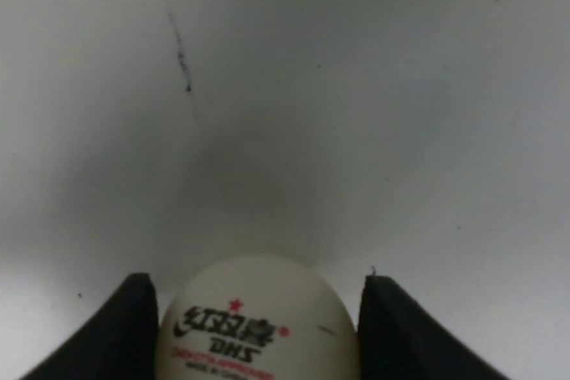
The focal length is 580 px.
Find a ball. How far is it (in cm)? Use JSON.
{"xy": [257, 335], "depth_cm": 9.7}
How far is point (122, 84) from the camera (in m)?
0.121
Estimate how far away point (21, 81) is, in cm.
11.7
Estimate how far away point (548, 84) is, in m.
0.138
